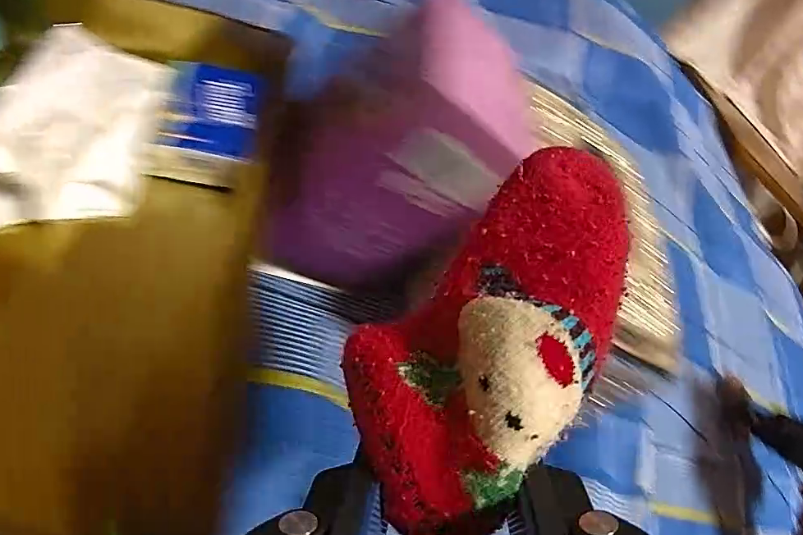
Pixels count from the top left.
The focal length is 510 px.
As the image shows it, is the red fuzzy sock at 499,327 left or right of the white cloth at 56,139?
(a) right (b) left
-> a
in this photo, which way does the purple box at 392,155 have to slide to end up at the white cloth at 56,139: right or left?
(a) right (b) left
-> b
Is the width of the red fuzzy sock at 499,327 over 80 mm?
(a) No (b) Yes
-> a
